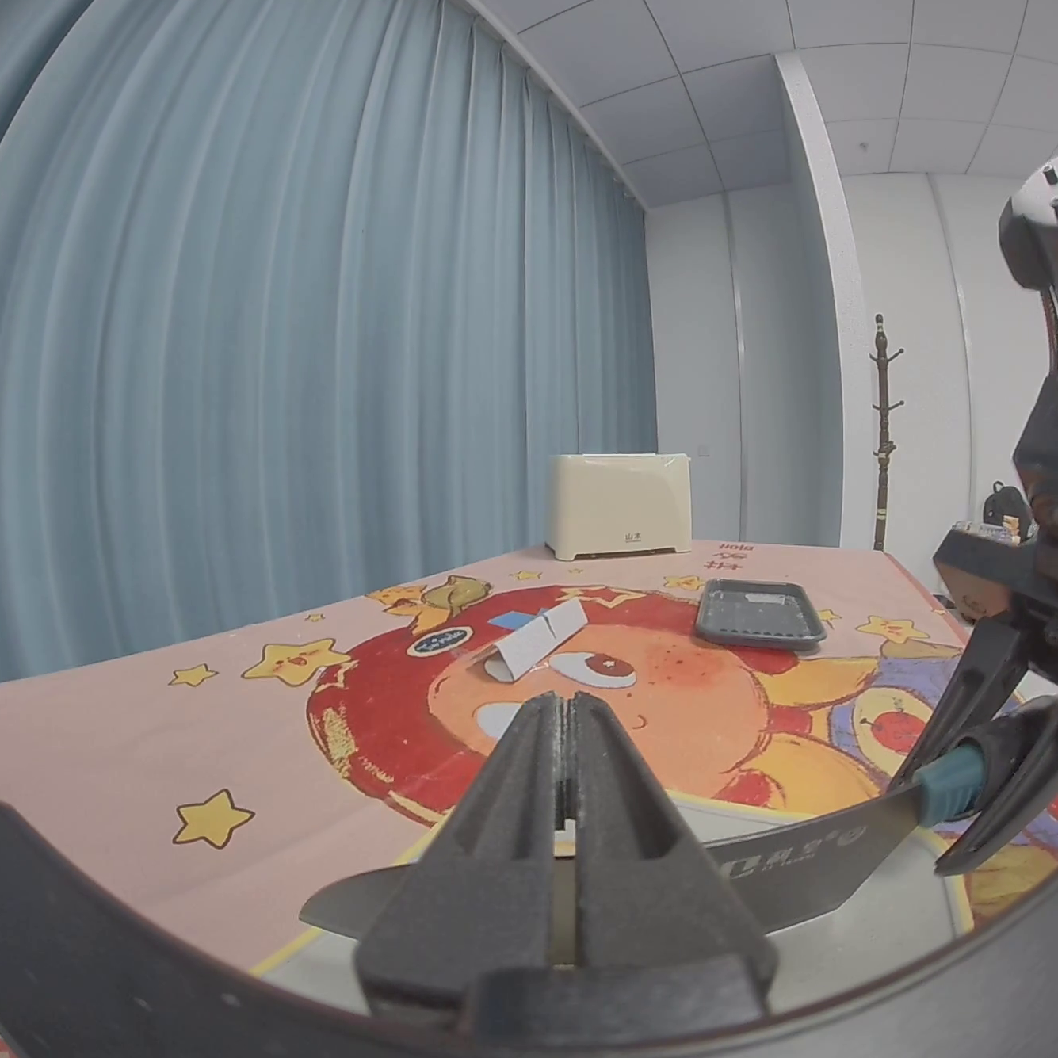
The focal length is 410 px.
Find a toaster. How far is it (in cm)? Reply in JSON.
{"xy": [618, 503], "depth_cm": 62.1}
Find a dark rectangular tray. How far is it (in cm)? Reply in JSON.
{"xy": [759, 615], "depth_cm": 35.3}
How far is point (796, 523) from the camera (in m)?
2.368
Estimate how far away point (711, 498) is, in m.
2.681
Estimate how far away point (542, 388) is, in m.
1.621
